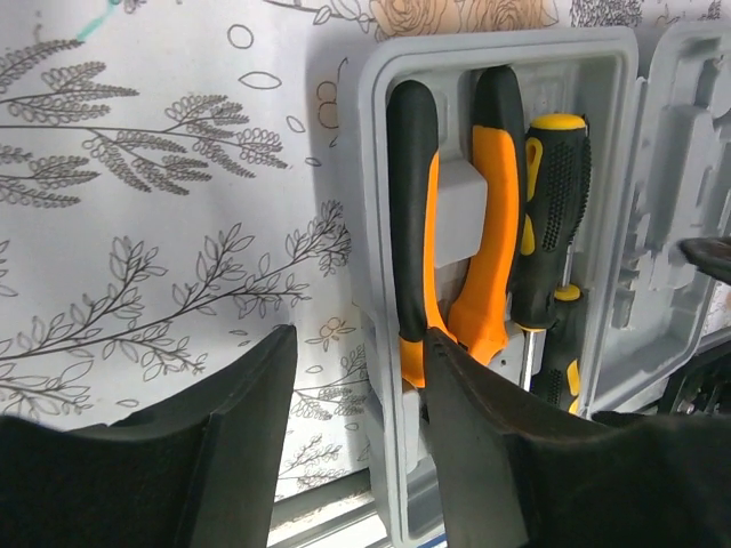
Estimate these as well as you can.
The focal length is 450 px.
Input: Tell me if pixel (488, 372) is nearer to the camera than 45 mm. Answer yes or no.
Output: no
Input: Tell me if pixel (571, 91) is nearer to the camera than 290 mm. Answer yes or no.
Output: yes
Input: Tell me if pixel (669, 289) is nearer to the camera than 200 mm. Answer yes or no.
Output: no
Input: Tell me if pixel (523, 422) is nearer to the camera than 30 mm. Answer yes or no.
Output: no
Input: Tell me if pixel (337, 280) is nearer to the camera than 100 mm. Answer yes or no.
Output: no
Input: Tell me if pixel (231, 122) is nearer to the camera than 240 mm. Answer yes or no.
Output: yes
